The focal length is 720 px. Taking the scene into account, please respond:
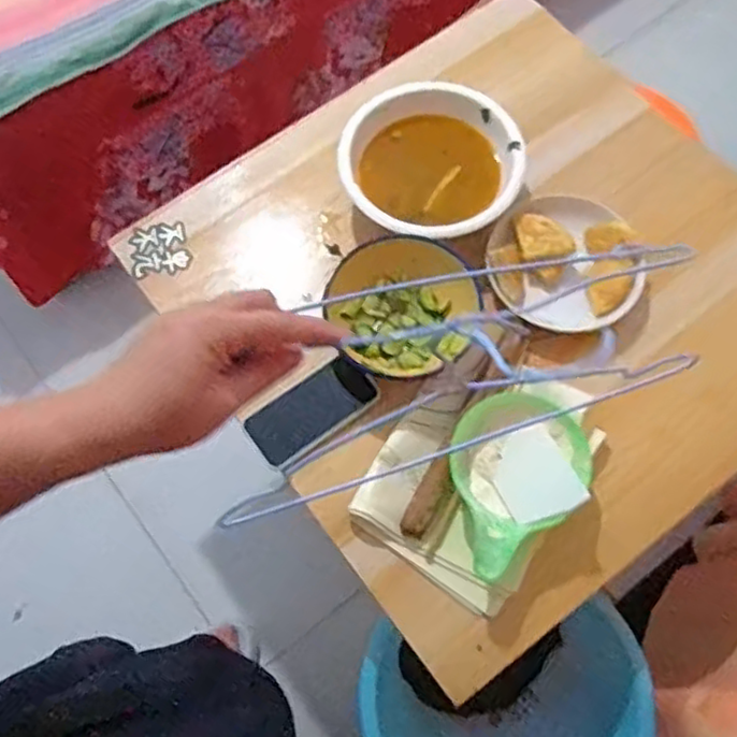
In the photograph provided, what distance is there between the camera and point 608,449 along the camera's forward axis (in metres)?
0.820

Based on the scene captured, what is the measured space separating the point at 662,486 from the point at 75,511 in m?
0.998

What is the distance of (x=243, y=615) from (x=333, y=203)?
777mm

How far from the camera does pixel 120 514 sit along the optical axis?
4.320ft

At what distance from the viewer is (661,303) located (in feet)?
2.957

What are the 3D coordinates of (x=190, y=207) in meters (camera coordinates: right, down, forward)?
(-0.233, -0.208, 0.951)

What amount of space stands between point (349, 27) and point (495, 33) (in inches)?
17.36

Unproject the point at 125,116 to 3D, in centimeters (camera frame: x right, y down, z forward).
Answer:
(-41.5, -42.6, 124.2)

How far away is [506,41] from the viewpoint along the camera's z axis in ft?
3.522

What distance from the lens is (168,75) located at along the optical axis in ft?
4.082

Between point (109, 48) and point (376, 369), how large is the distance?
71.5 centimetres

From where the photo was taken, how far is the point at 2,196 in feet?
3.937

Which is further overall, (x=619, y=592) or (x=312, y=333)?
(x=619, y=592)

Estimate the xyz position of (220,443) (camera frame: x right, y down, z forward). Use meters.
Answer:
(-0.283, 0.144, 1.363)

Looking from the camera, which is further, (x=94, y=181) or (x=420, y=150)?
(x=94, y=181)

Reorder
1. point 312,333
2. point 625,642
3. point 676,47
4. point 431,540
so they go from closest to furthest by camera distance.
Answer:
point 312,333, point 431,540, point 625,642, point 676,47

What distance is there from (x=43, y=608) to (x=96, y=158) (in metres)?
0.803

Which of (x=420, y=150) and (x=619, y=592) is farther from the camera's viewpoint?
(x=619, y=592)

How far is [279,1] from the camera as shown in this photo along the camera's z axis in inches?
50.15

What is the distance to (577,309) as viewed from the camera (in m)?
0.864

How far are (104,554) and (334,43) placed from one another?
1.057 m

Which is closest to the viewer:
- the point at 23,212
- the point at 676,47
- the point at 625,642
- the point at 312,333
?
the point at 312,333

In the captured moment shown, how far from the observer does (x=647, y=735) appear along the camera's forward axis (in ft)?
2.713
